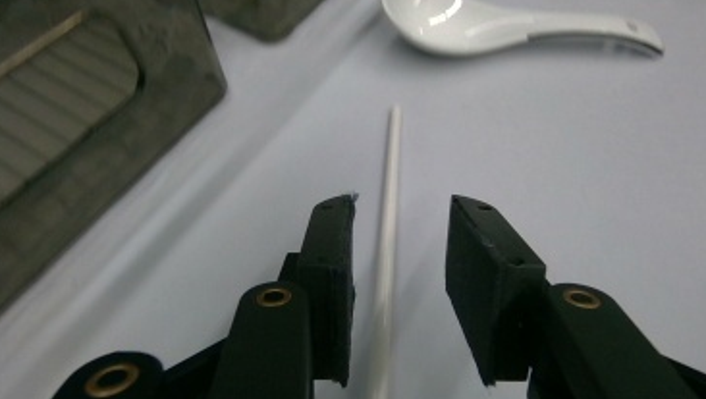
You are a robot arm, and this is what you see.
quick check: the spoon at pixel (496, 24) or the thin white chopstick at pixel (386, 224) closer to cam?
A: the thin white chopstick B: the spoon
A
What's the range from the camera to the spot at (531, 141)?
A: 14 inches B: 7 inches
B
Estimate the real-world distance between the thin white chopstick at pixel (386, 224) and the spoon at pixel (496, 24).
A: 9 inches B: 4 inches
B
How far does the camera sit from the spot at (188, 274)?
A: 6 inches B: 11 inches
A
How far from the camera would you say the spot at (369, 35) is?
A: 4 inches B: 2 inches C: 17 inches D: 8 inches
D
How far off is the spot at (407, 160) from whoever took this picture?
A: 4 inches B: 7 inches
B
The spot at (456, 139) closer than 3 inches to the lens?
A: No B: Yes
A
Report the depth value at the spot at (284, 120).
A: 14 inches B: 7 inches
B
